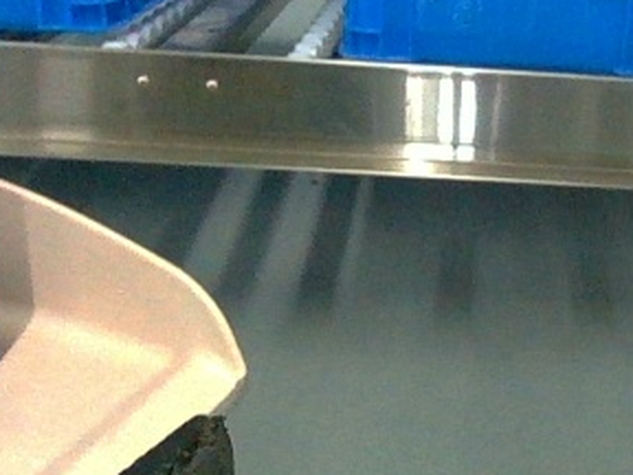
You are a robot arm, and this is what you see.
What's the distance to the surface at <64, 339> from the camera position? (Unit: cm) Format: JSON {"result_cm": 31.2}
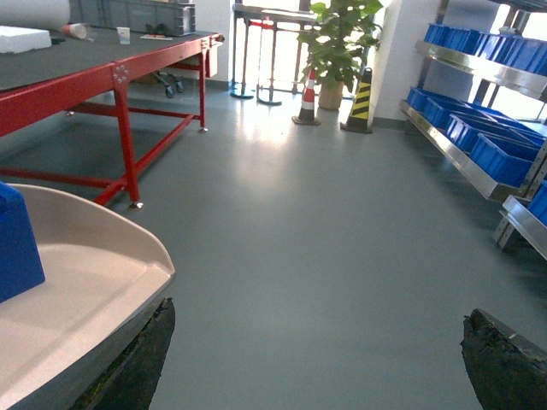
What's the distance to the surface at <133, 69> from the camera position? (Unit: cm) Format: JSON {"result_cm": 173.4}
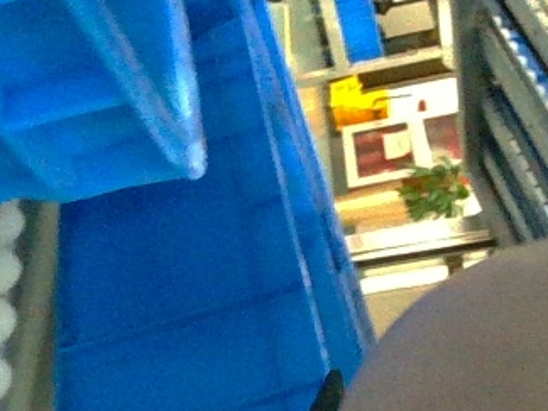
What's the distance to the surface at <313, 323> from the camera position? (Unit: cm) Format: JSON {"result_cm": 36.8}
